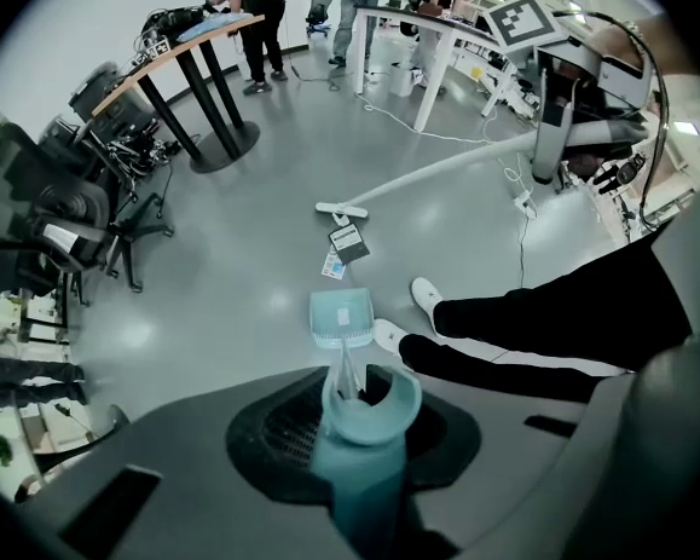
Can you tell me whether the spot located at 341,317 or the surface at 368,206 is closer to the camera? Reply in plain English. The spot located at 341,317 is closer.
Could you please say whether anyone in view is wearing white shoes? Yes, someone is.
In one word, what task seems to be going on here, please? Sweeping
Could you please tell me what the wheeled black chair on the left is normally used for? It is normally used for sitting on, such as at a desk.
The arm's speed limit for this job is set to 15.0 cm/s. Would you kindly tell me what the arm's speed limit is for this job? The arm's speed limit is 15.0 cm/s.
